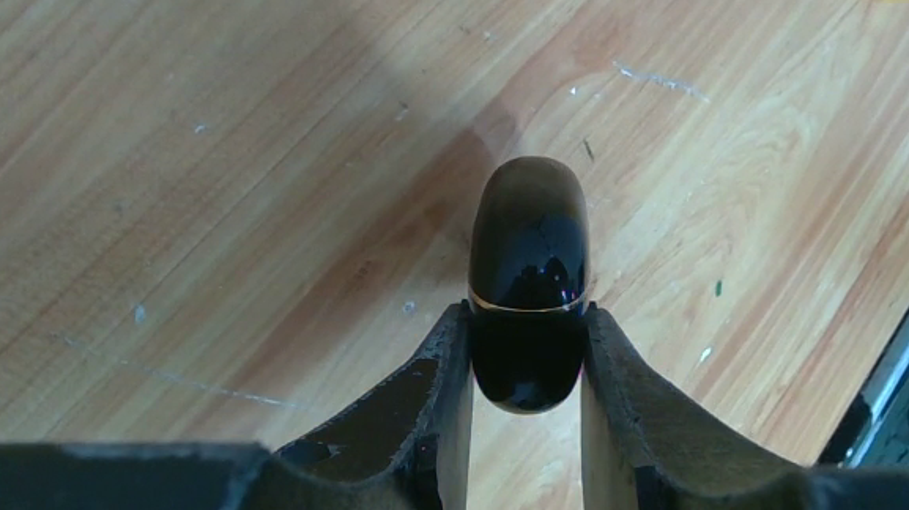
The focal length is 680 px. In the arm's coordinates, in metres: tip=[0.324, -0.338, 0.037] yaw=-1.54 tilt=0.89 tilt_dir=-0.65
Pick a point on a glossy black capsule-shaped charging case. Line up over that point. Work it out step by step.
Glossy black capsule-shaped charging case: pixel (528, 282)
Where the gripper would land: (463, 287)
Error right in the picture ~ -0.017 m (as if seen from straight overhead; perspective puts the point's pixel right of the landing spot)
Error up in the picture ~ 0.017 m
Picture right, in the arm's axes = (cos(yaw), sin(yaw)) = (cos(-1.54), sin(-1.54)) = (0.031, -1.000)
Picture up, in the arm's axes = (-sin(yaw), cos(yaw)) = (1.000, 0.031)
Move = error right * picture right + error up * picture up = -0.017 * (0.031, -1.000) + 0.017 * (1.000, 0.031) = (0.016, 0.018) m
Target = tip + move = (0.324, -0.338) + (0.016, 0.018) = (0.340, -0.320) m
Distance to move = sqrt(0.016**2 + 0.018**2) = 0.024 m
Lined up to begin with (within 0.02 m)? 0.024 >= 0.02, so no
